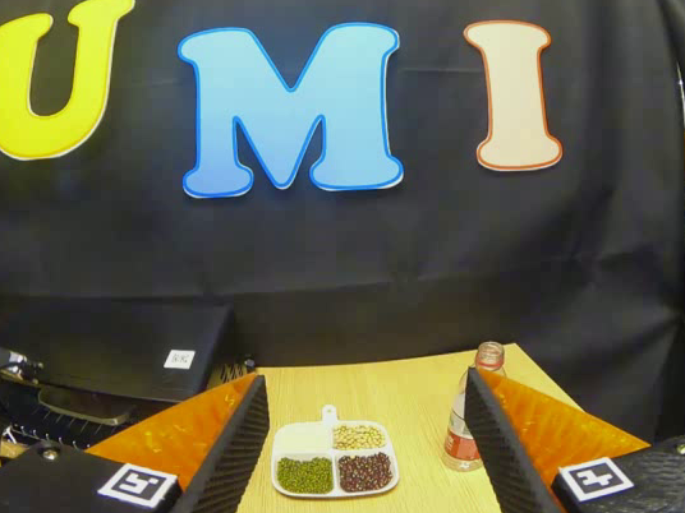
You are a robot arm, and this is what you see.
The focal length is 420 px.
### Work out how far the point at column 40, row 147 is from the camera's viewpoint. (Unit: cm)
52.9 centimetres

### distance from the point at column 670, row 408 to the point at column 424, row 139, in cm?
84.8 centimetres

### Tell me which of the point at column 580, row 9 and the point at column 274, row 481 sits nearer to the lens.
the point at column 274, row 481

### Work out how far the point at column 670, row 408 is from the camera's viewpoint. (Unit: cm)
62.0 centimetres

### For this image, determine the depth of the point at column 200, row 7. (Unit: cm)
48.9 centimetres

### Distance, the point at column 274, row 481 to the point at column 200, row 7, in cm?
76.2 centimetres

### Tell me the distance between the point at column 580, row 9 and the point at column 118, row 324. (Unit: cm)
94.6 centimetres

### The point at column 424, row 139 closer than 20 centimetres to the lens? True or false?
false

